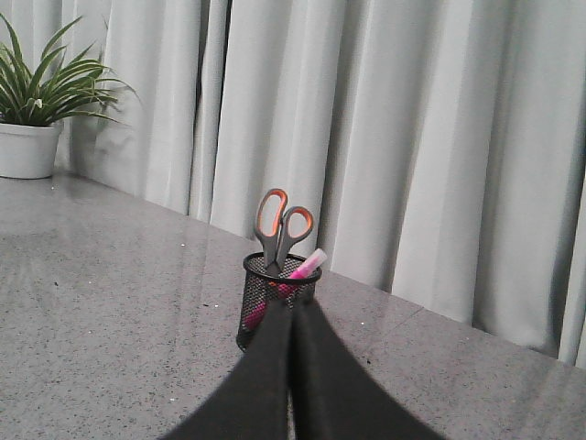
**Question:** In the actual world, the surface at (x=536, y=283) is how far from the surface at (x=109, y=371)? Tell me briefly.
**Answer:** approx 56.5 cm

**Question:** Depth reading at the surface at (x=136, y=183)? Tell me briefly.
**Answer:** Close to 110.8 cm.

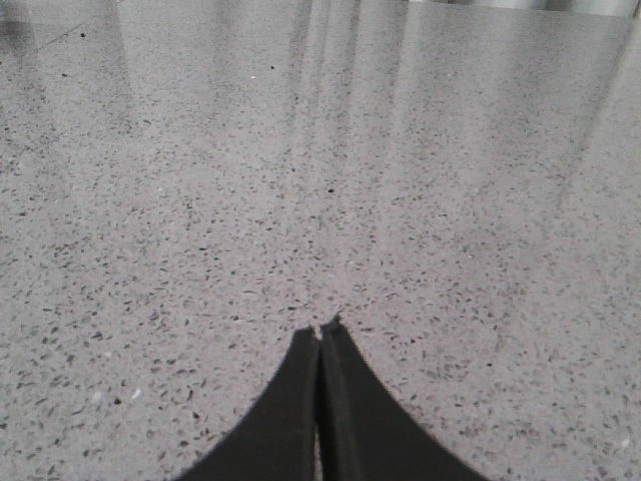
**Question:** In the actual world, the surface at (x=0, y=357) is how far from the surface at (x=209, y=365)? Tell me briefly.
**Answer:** approx 6.6 cm

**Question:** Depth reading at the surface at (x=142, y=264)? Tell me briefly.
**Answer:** Close to 19.5 cm.

